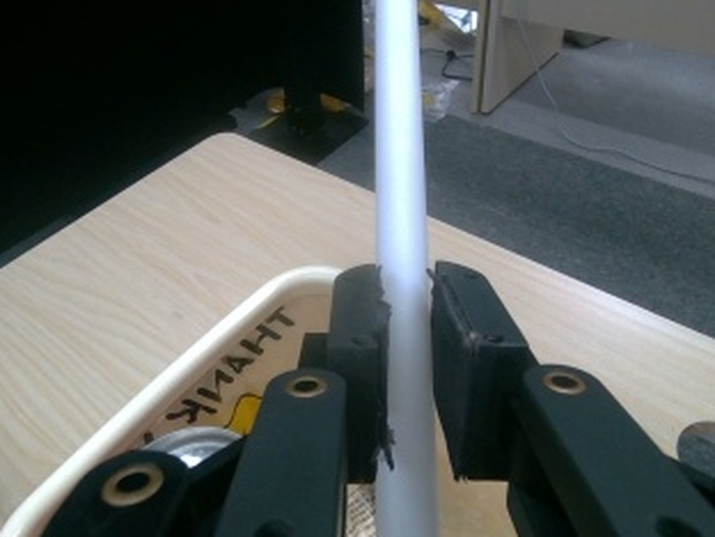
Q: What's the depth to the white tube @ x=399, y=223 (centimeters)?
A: The white tube @ x=399, y=223 sits about 10.2 centimeters away.
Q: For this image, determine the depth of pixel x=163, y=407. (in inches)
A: Looks like 7.1 inches.
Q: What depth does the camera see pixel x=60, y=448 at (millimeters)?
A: Its depth is about 329 millimeters.
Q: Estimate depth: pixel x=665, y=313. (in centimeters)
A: 109.4 centimeters or so.
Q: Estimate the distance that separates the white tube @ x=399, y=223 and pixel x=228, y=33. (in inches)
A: That's roughly 54.4 inches.
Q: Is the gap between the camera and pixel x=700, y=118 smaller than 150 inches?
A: Yes.
